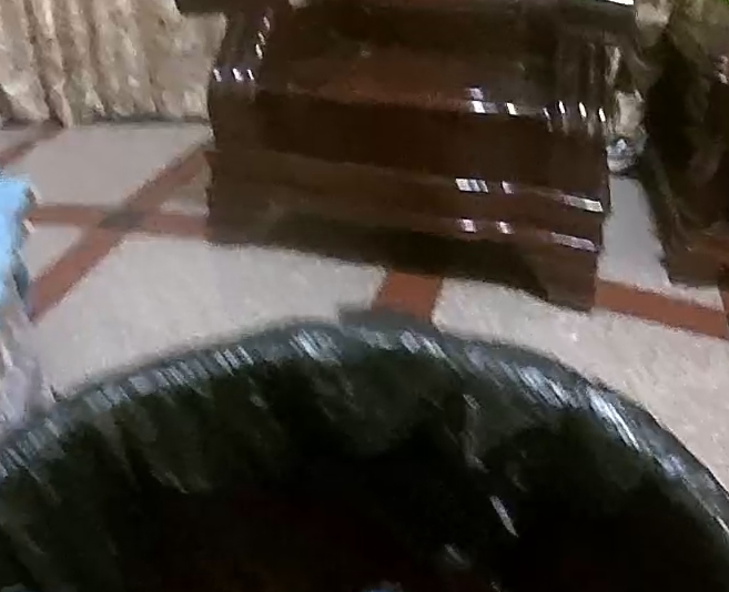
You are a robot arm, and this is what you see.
### distance from camera to the point at 255,246? In cm, please. No need to be exact.
It's roughly 145 cm from the lens.

### For this image, determine the depth of the point at 41,183. In cm, please. No need to be exact.
I'd estimate 182 cm.

### How far from the camera would you say the point at 7,108 is? In cm, please. No need to be exact.
Estimated at 234 cm.

